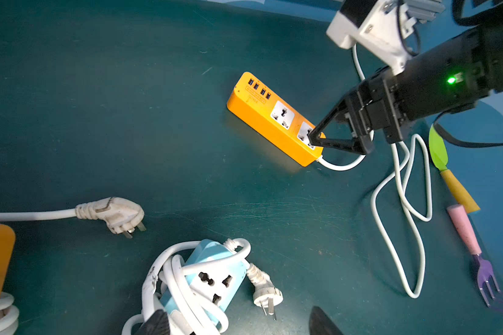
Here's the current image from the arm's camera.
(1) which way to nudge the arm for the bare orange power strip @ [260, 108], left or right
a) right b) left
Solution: a)
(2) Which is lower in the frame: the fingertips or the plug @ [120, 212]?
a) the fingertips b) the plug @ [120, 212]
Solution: a)
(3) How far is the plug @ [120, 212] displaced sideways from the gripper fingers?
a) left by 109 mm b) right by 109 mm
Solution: a)
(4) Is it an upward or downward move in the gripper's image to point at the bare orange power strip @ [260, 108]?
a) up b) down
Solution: a)
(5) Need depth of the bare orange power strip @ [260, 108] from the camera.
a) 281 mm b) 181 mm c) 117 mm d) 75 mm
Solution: a)
